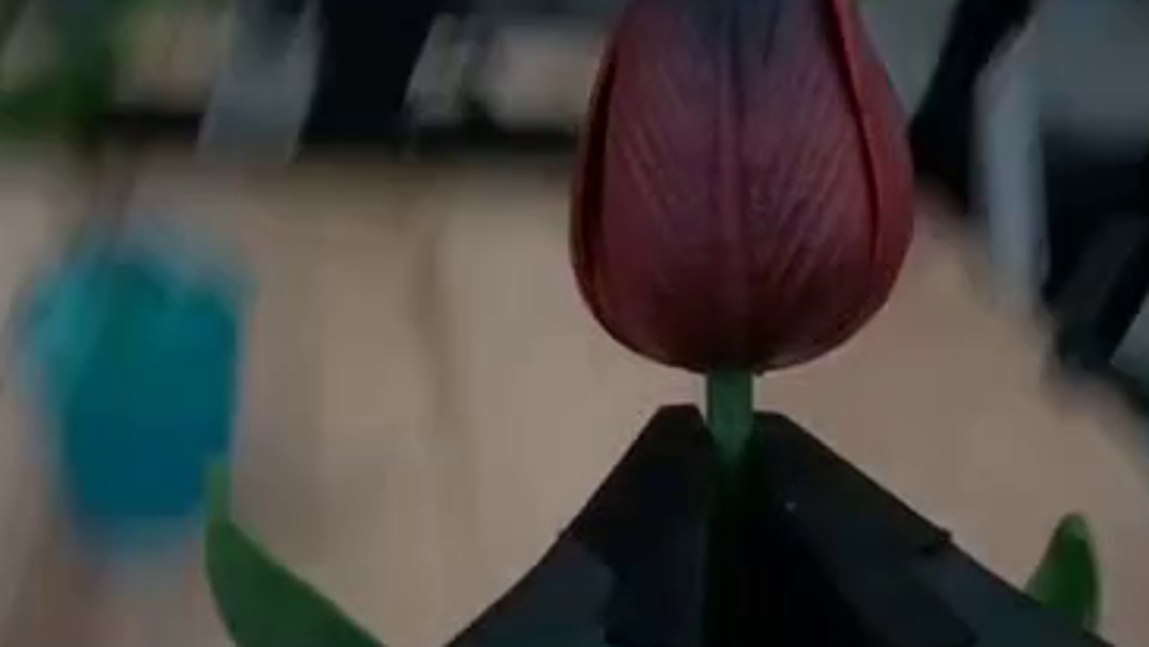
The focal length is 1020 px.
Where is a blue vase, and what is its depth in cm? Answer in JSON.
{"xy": [130, 318], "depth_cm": 30.8}
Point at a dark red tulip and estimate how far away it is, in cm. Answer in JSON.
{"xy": [745, 193], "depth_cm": 9.2}
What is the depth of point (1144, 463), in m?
0.467
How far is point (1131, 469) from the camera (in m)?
0.461
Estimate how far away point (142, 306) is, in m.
0.309
